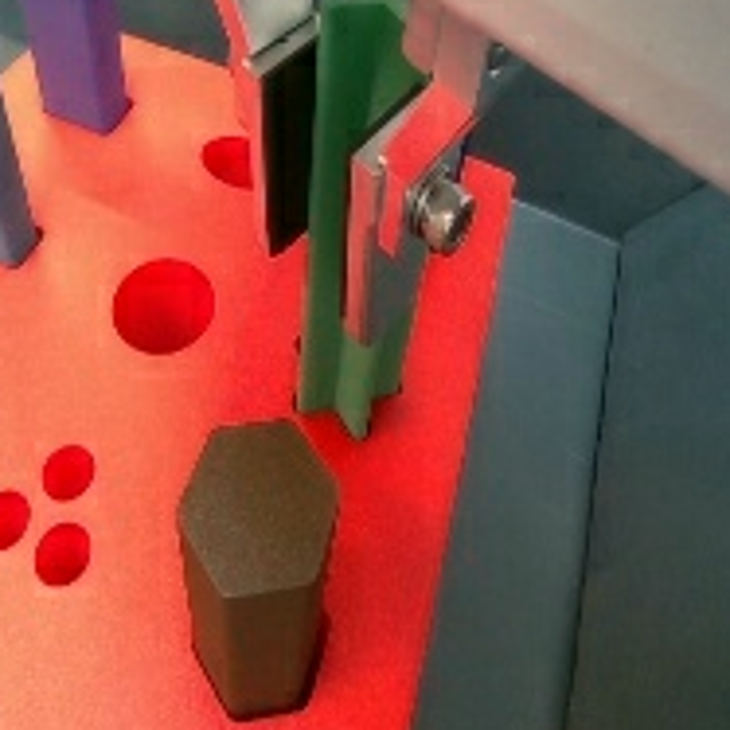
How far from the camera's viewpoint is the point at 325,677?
15.4cm

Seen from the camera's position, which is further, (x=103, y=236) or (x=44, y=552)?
(x=103, y=236)

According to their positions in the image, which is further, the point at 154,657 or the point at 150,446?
the point at 150,446

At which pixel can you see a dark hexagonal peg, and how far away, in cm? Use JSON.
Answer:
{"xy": [259, 564], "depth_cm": 11.2}

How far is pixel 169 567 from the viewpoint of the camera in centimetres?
16.2

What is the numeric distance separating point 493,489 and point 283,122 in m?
0.152

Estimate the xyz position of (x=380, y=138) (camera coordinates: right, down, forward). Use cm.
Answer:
(0.3, -3.5, 12.8)

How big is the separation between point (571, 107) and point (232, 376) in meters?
0.222

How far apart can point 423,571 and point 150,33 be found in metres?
0.328

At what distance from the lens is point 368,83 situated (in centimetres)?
14.4

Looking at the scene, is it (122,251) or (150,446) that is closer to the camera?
(150,446)

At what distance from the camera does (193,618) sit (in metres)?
0.133

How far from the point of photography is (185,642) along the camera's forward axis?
0.152 m

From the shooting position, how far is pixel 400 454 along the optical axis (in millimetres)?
192

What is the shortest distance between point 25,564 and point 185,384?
6.2 centimetres

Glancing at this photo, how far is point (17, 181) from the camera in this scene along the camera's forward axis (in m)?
0.197

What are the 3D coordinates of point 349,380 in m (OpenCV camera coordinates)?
(-0.005, 0.004, 0.191)

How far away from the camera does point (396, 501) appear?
0.183 m
